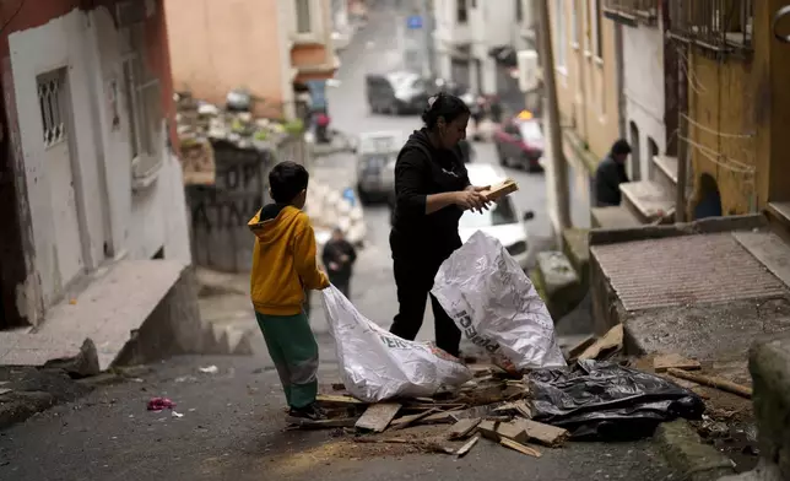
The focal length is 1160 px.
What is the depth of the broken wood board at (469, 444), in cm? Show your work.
Opposite edges: (456, 457), (479, 435)
True size ≈ 15.0 cm
Size in the image = sqrt((479 - 456)^2 + (457 - 435)^2) = 32 px
Distance = focal length * true size / size in the image = 1160 * 15.0 / 32 = 543.8 cm
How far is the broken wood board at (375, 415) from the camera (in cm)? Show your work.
Opposite edges: (354, 426), (401, 404)
True size ≈ 27.0 cm
Size in the image = sqrt((401 - 354)^2 + (426 - 404)^2) = 52 px
Distance = focal length * true size / size in the image = 1160 * 27.0 / 52 = 602.3 cm
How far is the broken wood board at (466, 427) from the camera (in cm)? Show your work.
Opposite edges: (452, 439), (476, 418)
True size ≈ 15.8 cm
Size in the image = sqrt((476 - 452)^2 + (439 - 418)^2) = 32 px
Distance = focal length * true size / size in the image = 1160 * 15.8 / 32 = 572.8 cm
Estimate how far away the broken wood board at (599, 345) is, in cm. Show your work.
Opposite edges: (578, 359), (622, 324)
True size ≈ 37.7 cm
Size in the image = sqrt((622 - 578)^2 + (359 - 324)^2) = 56 px
Distance = focal length * true size / size in the image = 1160 * 37.7 / 56 = 780.9 cm
